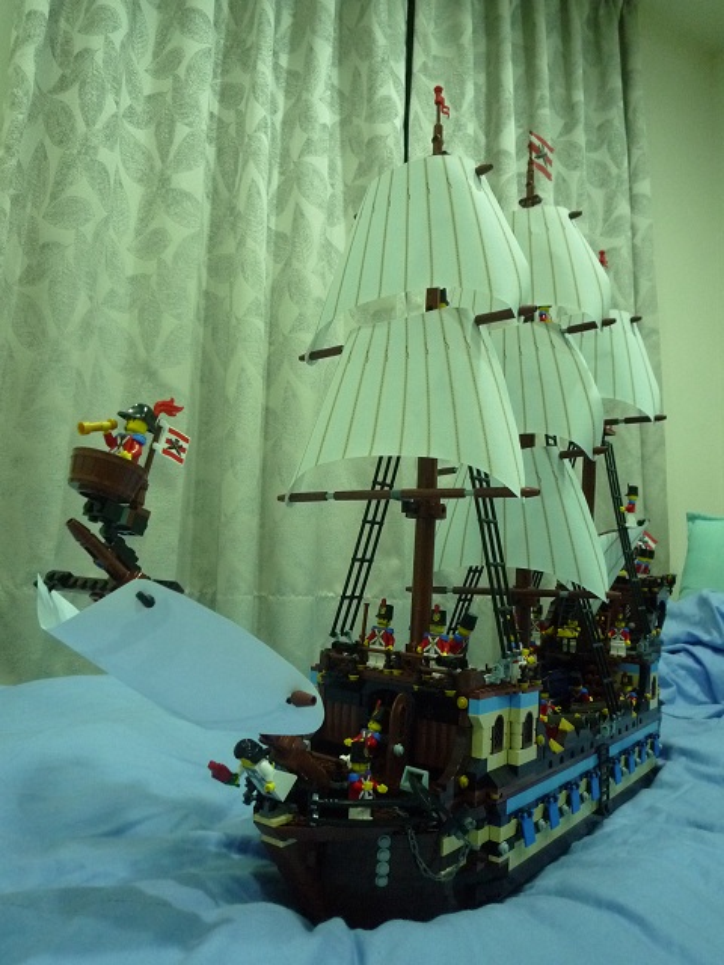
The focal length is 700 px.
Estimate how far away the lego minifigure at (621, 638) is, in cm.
74.9
